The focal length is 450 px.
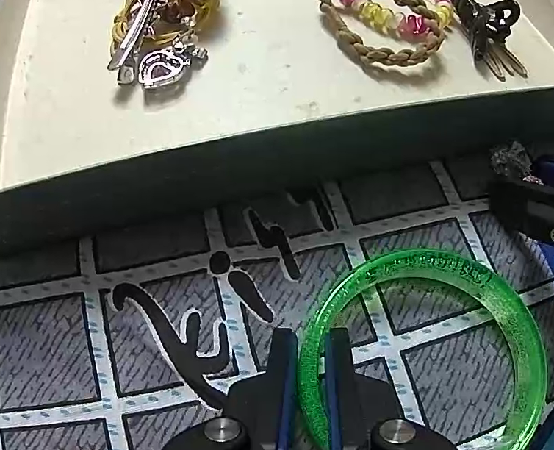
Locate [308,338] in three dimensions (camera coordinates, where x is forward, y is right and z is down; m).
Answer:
(0.128, 0.009, 0.033)

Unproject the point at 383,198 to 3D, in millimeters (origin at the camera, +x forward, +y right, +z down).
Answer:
(155, 37, -9)

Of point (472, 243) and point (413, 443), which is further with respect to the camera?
point (472, 243)

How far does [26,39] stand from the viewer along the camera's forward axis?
19.2 cm

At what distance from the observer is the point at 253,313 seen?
0.133 metres

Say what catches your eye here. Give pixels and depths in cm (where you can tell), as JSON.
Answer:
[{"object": "braided band", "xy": [384, 28]}, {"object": "metal clip", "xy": [142, 18], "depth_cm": 17.4}, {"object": "green bangle", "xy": [454, 303]}, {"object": "tray", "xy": [185, 174], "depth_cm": 12.8}]

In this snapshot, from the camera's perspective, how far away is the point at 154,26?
0.181 metres

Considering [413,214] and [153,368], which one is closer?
[153,368]

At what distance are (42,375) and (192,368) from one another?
0.048m

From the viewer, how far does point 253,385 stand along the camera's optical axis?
0.095 metres

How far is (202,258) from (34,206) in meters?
0.054

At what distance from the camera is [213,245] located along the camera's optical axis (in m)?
0.142

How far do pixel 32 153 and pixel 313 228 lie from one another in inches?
4.43

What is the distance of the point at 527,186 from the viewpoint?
5.27 inches

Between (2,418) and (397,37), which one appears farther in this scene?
(397,37)

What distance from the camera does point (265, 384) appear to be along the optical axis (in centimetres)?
9.5

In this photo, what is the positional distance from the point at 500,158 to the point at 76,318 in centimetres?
16.3

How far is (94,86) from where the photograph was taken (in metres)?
0.174
